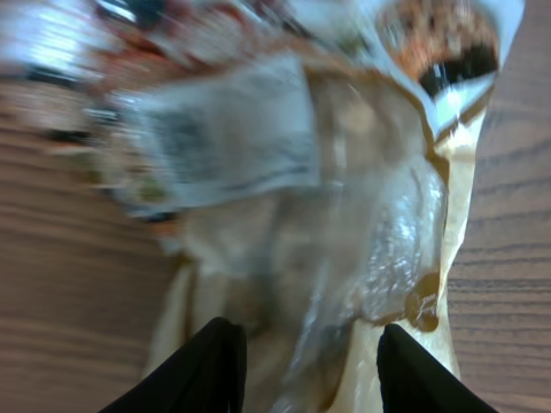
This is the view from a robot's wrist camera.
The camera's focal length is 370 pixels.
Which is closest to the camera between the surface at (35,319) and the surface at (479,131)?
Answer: The surface at (479,131).
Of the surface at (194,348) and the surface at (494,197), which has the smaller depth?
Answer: The surface at (194,348).
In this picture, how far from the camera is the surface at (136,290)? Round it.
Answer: 0.17 metres.
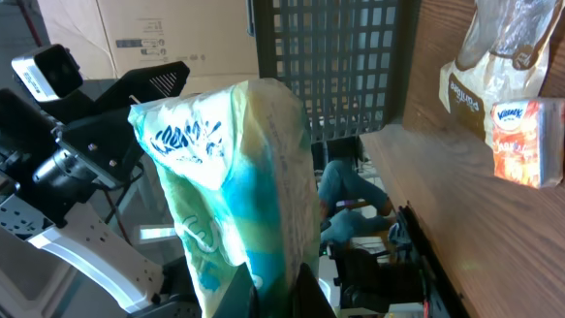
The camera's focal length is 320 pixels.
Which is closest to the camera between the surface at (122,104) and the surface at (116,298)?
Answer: The surface at (122,104).
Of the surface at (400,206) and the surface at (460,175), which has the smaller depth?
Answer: The surface at (460,175).
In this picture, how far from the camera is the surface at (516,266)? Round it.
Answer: 0.32 metres.
